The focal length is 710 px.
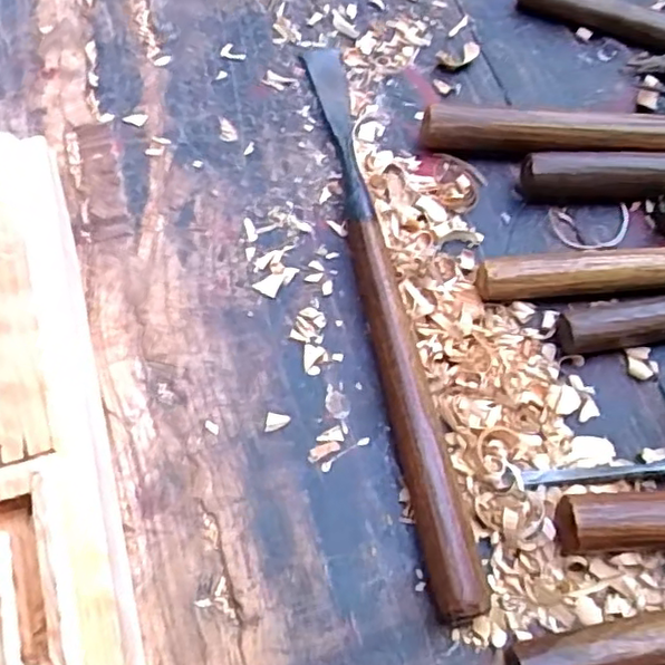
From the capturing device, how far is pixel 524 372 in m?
0.270

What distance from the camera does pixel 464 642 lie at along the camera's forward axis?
23.2 centimetres

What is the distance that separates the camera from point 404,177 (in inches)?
12.13

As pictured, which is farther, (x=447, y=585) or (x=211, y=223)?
(x=211, y=223)

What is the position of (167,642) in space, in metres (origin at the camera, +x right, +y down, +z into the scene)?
(-0.054, 0.101, 0.232)

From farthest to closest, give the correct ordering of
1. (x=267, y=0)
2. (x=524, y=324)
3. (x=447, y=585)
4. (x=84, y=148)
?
1. (x=267, y=0)
2. (x=84, y=148)
3. (x=524, y=324)
4. (x=447, y=585)

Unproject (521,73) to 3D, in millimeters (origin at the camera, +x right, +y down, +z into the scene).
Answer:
(90, -124, 339)

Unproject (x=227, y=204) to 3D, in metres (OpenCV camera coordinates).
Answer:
(-0.045, -0.055, 0.304)

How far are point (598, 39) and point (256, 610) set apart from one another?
0.297 m

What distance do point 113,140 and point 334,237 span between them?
11.0 centimetres

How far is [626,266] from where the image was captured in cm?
27.4

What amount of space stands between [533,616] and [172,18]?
0.314 meters

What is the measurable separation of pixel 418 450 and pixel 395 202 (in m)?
0.113

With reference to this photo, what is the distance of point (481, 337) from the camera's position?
10.80 inches

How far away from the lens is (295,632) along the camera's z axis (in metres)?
0.232

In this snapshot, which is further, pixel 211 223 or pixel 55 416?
pixel 211 223

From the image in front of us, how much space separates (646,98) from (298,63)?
16.1cm

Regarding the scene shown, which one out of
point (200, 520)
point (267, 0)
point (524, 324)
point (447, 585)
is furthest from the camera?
point (267, 0)

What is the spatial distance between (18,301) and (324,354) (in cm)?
11.2

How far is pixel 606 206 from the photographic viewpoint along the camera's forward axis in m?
0.303

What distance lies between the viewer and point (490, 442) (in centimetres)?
25.6

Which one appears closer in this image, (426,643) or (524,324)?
(426,643)

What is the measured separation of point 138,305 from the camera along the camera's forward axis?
0.282m
